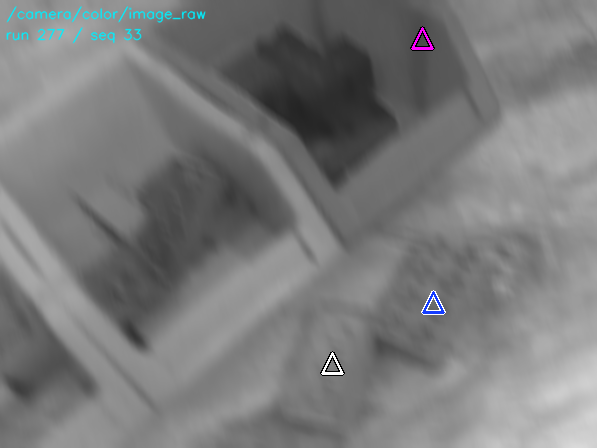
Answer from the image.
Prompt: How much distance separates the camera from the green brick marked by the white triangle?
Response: 31.8 cm.

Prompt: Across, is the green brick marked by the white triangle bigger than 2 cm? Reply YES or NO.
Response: YES.

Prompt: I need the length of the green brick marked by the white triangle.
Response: 6.5 cm.

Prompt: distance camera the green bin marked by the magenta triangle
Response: 35.2 cm.

